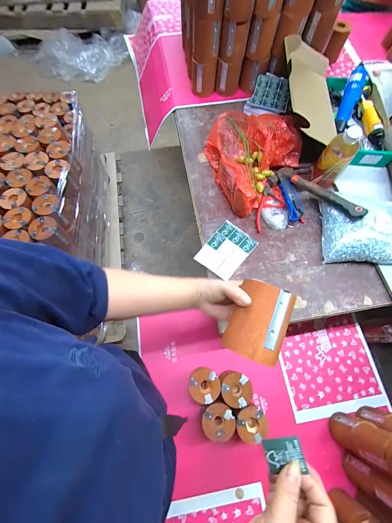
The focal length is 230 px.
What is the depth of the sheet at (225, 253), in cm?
58.4
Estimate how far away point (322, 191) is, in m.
0.590
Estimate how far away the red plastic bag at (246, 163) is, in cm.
64.0
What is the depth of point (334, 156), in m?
0.543
